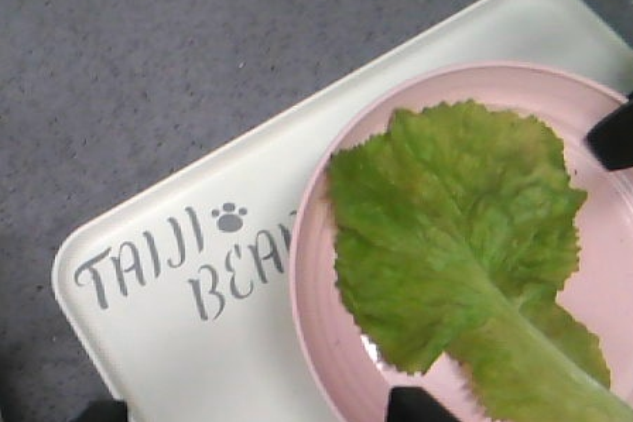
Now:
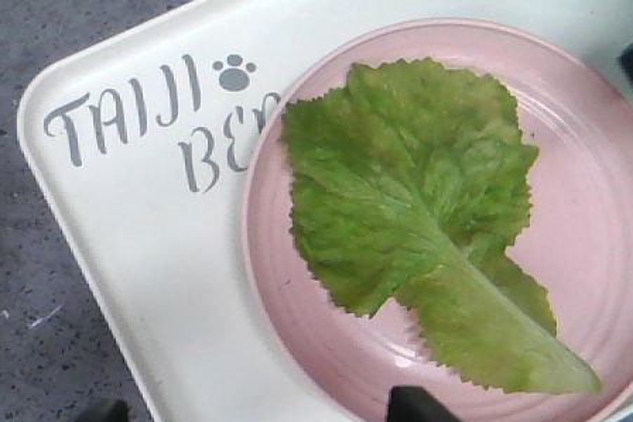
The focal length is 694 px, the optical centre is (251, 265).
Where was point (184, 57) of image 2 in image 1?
[186, 209]
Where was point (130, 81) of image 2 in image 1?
[144, 233]
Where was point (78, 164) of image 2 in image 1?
[104, 307]
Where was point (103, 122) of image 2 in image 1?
[124, 269]
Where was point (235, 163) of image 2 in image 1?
[237, 291]
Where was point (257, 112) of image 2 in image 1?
[252, 247]
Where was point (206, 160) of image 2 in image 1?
[213, 292]
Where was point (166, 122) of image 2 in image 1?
[175, 264]
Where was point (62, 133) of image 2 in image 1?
[90, 282]
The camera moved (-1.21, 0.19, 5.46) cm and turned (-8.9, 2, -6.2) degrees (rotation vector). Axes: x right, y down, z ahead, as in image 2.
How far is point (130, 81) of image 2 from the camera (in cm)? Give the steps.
In image 1: (144, 233)
Lens distortion: small
Corrected for the turn = (144, 233) rotated by (8.9, -2, 6.2) degrees = (127, 110)
Shift in y = 110 - 81 = 29 px
Pixels from centre = 110 - 265 = -155 px
Depth = (focal length × move down - pixels from centre × move ahead) / shift = (694 × 0.19 - (-155) × 5.46) / 29 = (131.86 - (-846.3)) / 29 = 978.16 / 29 = 33.7 cm
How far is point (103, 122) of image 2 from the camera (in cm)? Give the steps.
In image 1: (124, 269)
Lens distortion: small
Corrected for the turn = (124, 269) rotated by (8.9, -2, 6.2) degrees = (103, 145)
Shift in y = 145 - 122 = 23 px
Pixels from centre = 145 - 265 = -120 px
Depth = (focal length × move down - pixels from centre × move ahead) / shift = (694 × 0.19 - (-120) × 5.46) / 23 = (131.86 - (-655.2)) / 23 = 787.06 / 23 = 34.2 cm
